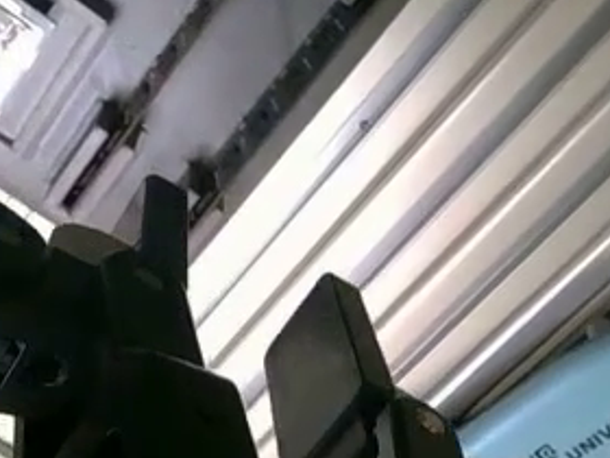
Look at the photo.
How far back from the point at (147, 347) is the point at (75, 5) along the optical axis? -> 16.7 cm.
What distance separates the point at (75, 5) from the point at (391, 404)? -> 19.1 cm.
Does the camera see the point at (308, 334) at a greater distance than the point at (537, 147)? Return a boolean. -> False
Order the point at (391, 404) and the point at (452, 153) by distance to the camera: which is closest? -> The point at (391, 404).
